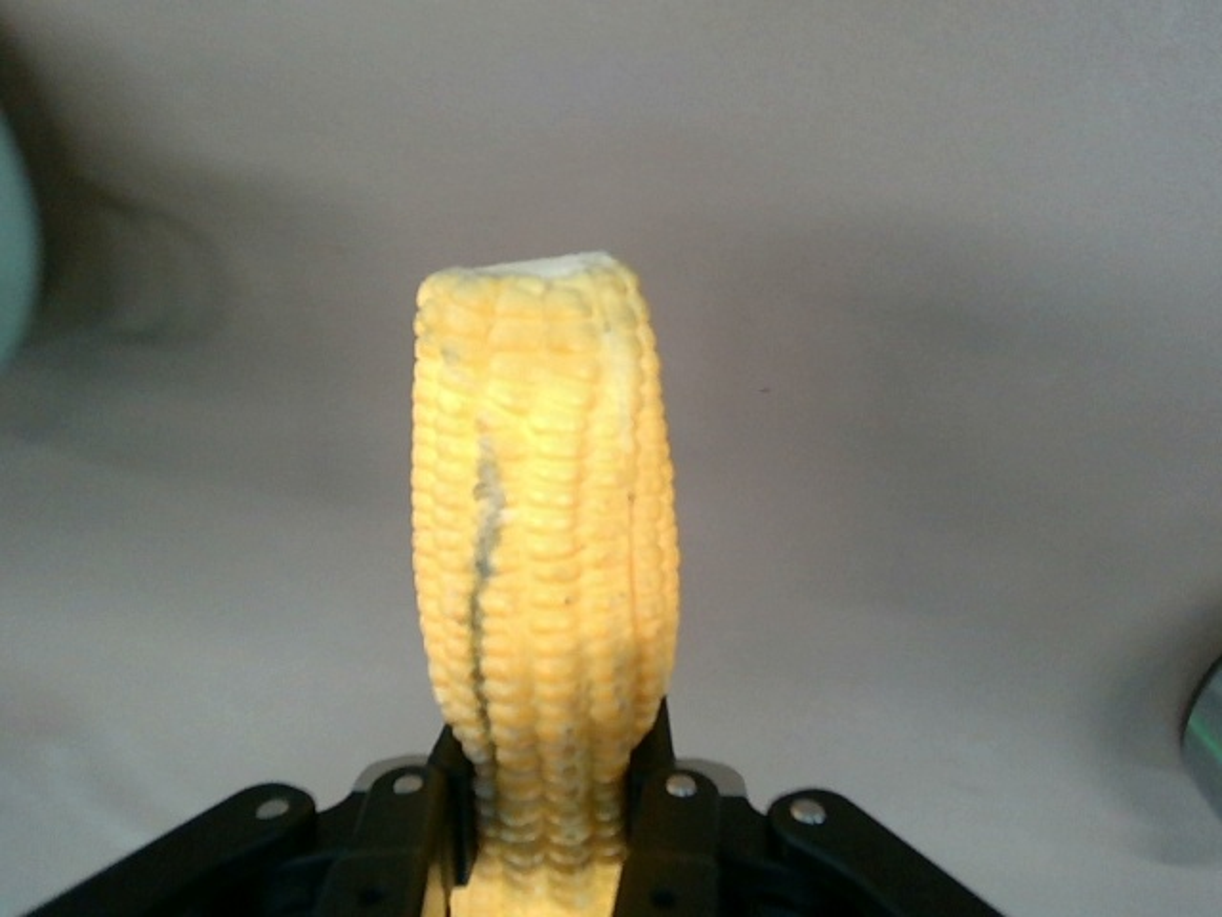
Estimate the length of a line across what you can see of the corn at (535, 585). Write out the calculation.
Real span ≈ 4.4 cm
Edge pixels: (417, 585), (676, 585)
Span in the image = 676 − 417 = 259 px
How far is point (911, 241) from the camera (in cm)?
32.1
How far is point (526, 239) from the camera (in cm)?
32.9
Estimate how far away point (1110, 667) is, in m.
0.43
